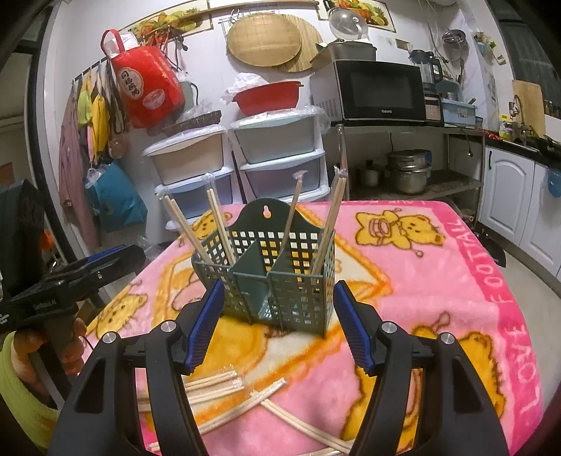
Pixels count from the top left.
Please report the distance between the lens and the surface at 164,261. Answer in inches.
19.9 inches

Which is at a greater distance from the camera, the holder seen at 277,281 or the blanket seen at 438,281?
the blanket

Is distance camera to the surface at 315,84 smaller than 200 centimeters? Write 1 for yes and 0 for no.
1

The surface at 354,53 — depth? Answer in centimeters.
60.9 centimeters

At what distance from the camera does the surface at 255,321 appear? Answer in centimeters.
29.2 centimeters

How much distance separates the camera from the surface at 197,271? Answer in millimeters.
277 millimeters

